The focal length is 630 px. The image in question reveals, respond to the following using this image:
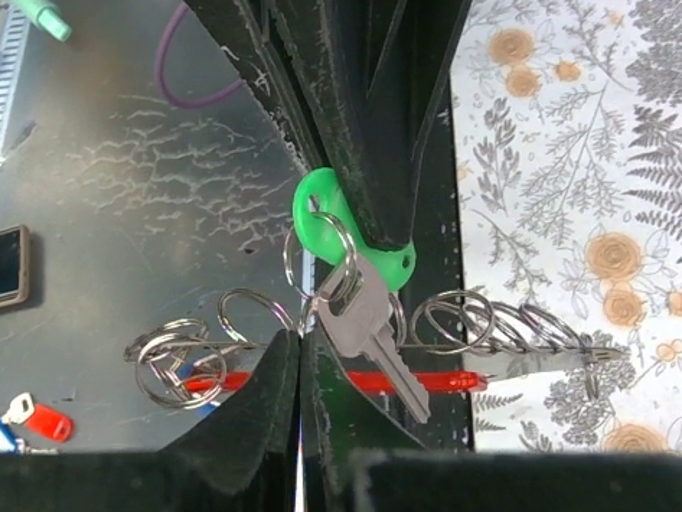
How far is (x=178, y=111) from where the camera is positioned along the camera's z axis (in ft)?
2.013

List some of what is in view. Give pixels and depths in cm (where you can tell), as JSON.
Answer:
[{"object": "bare silvery key", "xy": [372, 329], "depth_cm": 16.3}, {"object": "keyring", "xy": [319, 290]}, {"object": "keys", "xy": [339, 232], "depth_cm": 15.6}]

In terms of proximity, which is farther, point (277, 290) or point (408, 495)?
point (277, 290)

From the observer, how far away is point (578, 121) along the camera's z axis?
1.766 ft

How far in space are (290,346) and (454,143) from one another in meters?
0.453

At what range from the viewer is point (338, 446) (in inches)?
3.07

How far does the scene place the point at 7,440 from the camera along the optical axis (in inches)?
20.24

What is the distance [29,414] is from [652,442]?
49.3cm

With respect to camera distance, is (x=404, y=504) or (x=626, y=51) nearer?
(x=404, y=504)

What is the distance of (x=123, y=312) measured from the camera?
1.796 ft

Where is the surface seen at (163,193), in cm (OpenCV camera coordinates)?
(-16.9, -5.9, 58.3)

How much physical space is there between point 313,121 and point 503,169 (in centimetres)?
41.0

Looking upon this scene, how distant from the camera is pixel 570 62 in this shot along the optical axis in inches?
21.99

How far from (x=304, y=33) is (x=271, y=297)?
398mm

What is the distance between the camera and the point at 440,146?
55.2 cm

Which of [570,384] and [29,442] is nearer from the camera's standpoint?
[570,384]

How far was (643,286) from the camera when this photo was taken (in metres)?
0.481

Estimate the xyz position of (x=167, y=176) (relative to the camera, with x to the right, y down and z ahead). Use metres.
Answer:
(-0.166, -0.076, 0.589)
